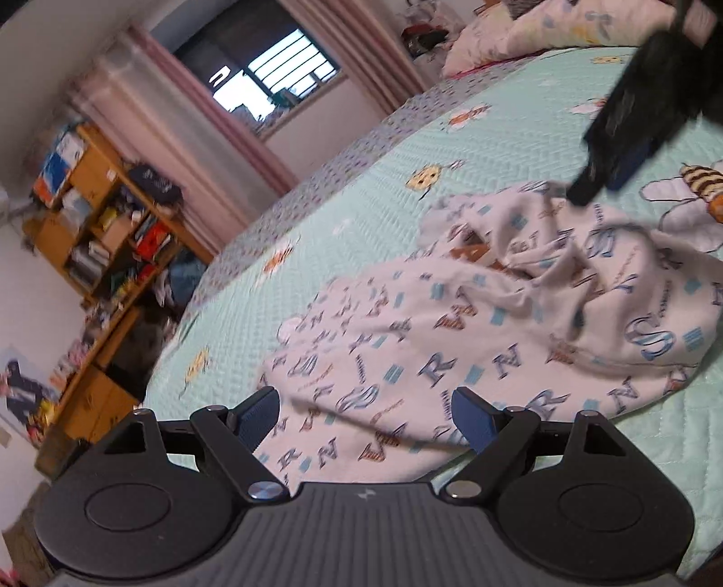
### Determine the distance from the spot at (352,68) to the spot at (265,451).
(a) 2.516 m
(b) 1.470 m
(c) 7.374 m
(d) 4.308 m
a

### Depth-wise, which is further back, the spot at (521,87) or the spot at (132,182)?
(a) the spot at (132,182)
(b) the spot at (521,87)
a

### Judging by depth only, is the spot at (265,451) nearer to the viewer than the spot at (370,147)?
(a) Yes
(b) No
a

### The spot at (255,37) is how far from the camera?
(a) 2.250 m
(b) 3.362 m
a

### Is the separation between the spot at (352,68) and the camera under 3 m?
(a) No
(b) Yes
b

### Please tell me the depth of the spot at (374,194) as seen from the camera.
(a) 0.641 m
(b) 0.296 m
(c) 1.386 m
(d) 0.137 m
a

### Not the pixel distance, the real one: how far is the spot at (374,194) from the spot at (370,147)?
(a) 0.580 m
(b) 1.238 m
a

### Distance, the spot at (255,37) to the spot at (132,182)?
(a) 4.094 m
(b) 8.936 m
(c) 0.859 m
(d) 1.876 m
d

